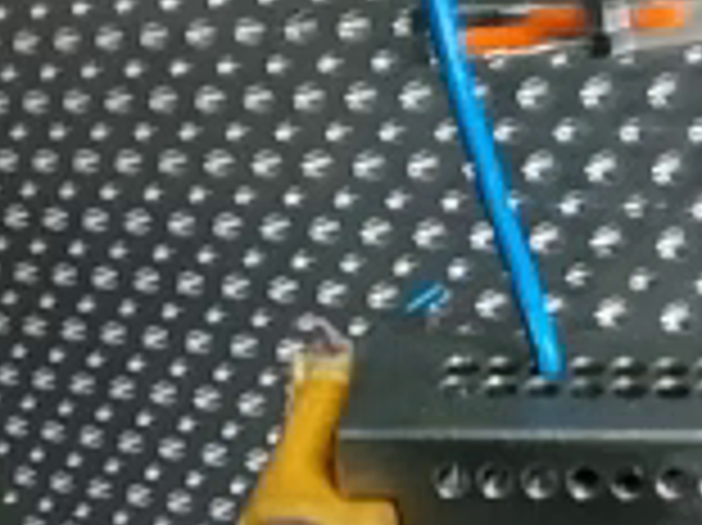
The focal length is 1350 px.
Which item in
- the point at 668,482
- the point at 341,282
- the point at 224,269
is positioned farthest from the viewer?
the point at 224,269

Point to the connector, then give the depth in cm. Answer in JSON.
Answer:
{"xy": [577, 445], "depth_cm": 11.7}

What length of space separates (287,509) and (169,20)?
13.62 inches

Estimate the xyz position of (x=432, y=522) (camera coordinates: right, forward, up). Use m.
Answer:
(0.007, 0.123, -0.024)

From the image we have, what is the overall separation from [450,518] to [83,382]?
40.7cm

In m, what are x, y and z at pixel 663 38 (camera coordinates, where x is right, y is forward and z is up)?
(0.079, 0.342, 0.058)

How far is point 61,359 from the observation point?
520 millimetres

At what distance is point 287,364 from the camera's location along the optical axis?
17.69 inches

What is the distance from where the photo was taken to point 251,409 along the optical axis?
0.47m

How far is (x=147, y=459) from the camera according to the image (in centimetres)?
50.3

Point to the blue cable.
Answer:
(468,83)

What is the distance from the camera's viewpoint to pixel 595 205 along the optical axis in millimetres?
366

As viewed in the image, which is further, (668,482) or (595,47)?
(595,47)

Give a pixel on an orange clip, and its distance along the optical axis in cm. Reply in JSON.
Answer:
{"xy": [514, 33], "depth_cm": 36.8}

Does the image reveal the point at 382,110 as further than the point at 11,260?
No

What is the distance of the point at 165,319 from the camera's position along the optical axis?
481 millimetres

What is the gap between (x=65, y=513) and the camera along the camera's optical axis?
53.9 cm

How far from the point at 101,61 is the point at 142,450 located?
137 millimetres

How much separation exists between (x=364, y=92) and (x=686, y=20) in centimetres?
10.9

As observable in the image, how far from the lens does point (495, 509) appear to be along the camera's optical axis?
0.12 metres
